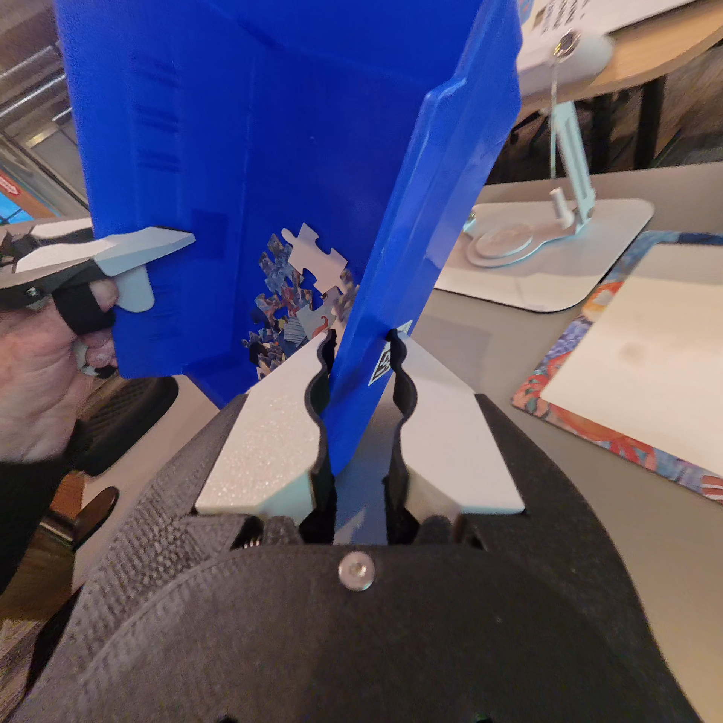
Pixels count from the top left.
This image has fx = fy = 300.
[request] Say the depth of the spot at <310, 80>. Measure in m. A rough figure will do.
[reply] 0.20 metres
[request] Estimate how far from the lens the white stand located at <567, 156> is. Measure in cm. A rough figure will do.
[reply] 24 centimetres
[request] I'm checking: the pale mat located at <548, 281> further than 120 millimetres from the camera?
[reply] Yep
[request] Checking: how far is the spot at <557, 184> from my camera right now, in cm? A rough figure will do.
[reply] 39 centimetres
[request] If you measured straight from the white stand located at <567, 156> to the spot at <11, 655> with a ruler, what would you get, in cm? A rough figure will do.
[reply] 264 centimetres
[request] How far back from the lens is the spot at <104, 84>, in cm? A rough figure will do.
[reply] 17 centimetres
